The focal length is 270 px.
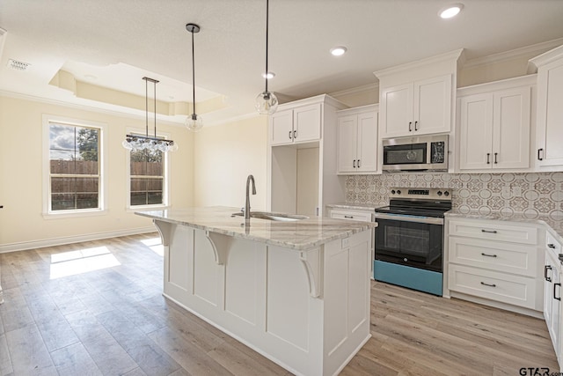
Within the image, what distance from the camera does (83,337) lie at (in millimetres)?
2213

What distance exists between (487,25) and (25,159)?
6.84 metres

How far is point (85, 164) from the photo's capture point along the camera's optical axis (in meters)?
5.55

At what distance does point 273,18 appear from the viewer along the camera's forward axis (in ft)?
7.91

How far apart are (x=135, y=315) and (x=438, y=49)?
4.08m

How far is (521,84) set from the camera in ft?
8.95

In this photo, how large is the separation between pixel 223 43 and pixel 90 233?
16.2 feet

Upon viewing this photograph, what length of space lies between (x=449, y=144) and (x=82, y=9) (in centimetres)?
380

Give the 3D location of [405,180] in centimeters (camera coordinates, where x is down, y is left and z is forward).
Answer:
(-10, -171, 375)

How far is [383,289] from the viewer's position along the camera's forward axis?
3242mm

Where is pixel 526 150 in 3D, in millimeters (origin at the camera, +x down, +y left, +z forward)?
(-378, -2450, 2719)

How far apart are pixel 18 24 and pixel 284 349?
3.68m

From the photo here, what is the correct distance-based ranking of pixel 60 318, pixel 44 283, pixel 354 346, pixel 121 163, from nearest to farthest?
pixel 354 346 < pixel 60 318 < pixel 44 283 < pixel 121 163

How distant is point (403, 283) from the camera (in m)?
3.25

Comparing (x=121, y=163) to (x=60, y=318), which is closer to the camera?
(x=60, y=318)

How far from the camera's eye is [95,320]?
8.17ft

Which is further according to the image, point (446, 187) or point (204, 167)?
point (204, 167)

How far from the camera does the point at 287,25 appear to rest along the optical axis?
8.29 feet

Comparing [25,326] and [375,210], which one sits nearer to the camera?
[25,326]

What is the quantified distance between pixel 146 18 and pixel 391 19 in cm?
218

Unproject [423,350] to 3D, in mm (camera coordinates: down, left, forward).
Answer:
(1237, -1080, 2066)

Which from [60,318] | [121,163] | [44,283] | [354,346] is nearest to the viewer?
[354,346]

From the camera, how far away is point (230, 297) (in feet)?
7.40
